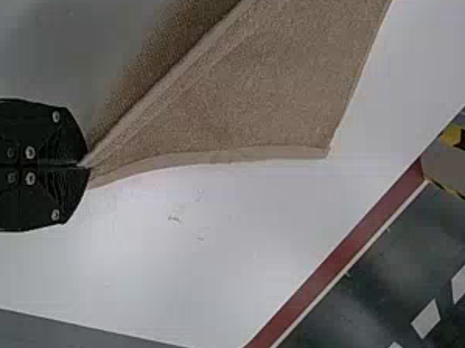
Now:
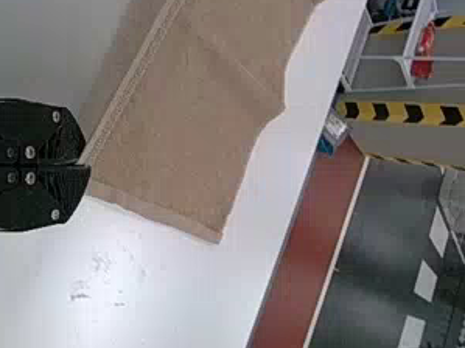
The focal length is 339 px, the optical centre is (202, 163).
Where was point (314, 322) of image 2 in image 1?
[307, 312]
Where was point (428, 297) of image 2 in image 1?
[422, 334]
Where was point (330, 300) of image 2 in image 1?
[329, 299]
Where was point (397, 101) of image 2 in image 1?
out of view
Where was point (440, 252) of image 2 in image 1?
[455, 299]
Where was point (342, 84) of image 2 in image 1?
hidden
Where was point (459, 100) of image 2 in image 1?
out of view
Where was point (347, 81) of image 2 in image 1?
hidden
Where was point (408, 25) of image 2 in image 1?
out of view
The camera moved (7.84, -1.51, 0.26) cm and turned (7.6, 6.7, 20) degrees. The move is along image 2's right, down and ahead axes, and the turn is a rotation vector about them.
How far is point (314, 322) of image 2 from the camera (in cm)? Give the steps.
Match in image 1: (307, 312)
Lens distortion: small
With the camera's turn undone = (307, 312) rotated by (-7.6, -6.7, -20) degrees = (323, 321)
Disparity in x = 323 - 314 = 9 px, too small to triangulate
Depth by eye ≈ 281.4 cm
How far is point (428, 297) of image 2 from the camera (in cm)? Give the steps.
Match in image 1: (422, 334)
Lens distortion: small
With the camera's turn undone = (422, 334) rotated by (-7.6, -6.7, -20) degrees = (432, 297)
Disparity in x = 432 - 428 = 4 px, too small to triangulate
Depth by eye ≈ 644.5 cm
